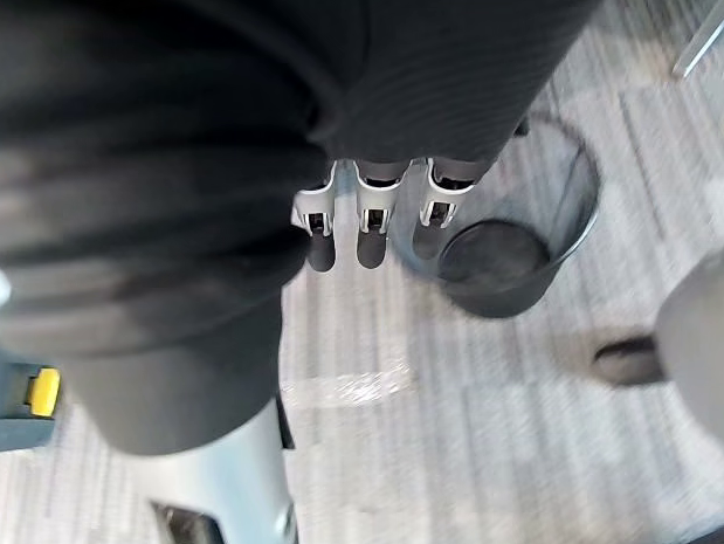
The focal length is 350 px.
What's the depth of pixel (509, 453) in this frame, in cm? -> 52 centimeters
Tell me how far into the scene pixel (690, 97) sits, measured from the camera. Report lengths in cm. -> 55 centimeters
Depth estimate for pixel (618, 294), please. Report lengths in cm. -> 52 centimeters
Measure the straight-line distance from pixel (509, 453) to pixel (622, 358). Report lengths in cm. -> 21 centimeters
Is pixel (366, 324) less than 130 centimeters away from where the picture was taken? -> Yes
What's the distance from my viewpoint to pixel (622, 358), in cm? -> 49 centimeters
